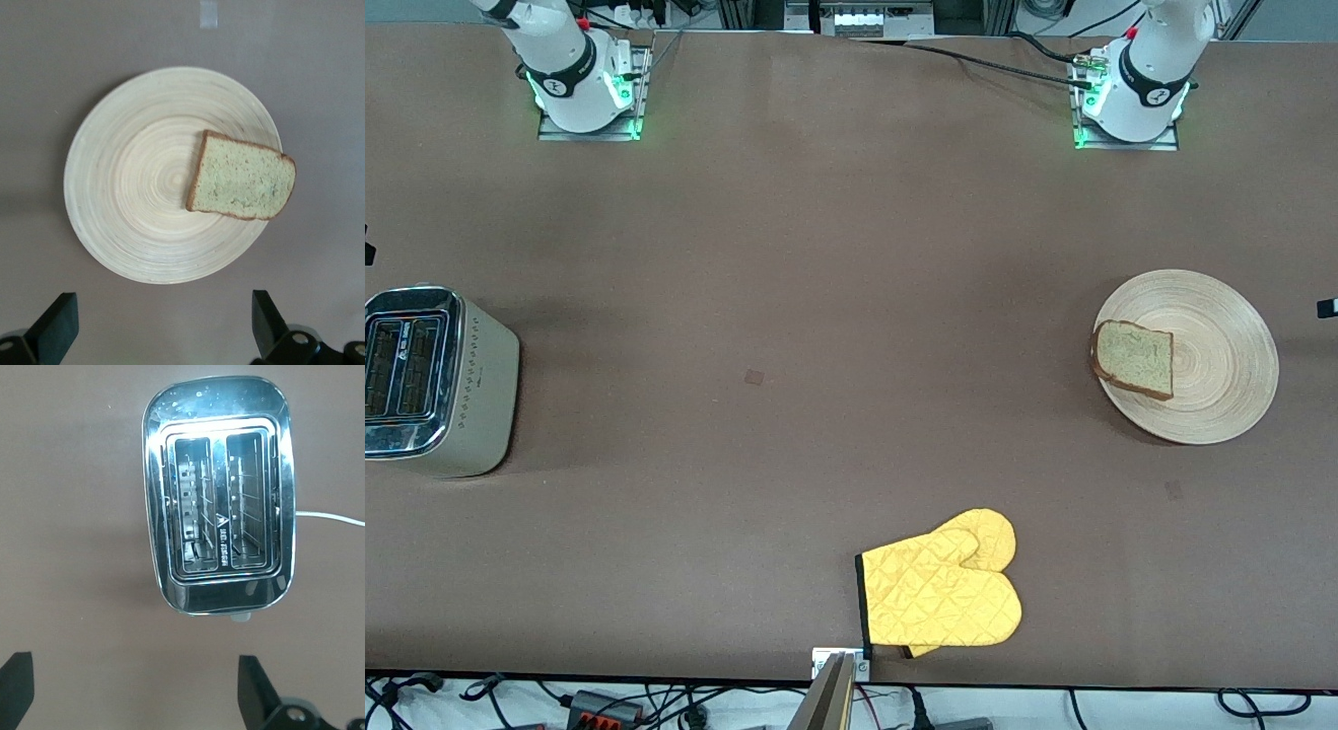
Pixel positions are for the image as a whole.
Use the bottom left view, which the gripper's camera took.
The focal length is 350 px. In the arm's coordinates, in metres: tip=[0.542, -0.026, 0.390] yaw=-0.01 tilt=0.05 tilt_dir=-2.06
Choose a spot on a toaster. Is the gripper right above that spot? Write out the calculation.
Toaster: pixel (219, 531)
Spot straight below the gripper: (154, 559)
Offset right in the picture ≈ 0.069 m
Offset up in the picture ≈ 0.031 m
Picture right, in the arm's axes = (cos(yaw), sin(yaw)) = (cos(-0.01), sin(-0.01)) = (1.000, -0.010)
Picture up, in the arm's axes = (-sin(yaw), cos(yaw)) = (0.010, 1.000)
Move = offset right × picture right + offset up × picture up = 0.069 × (1.000, -0.010) + 0.031 × (0.010, 1.000) = (0.069, 0.030) m
New position = tip + move = (0.542, -0.026) + (0.069, 0.030) = (0.611, 0.004) m
Length of the move = √(0.069² + 0.030²) = 0.075 m
Lined up (within 0.02 m)? 0.075 ≥ 0.02, so no
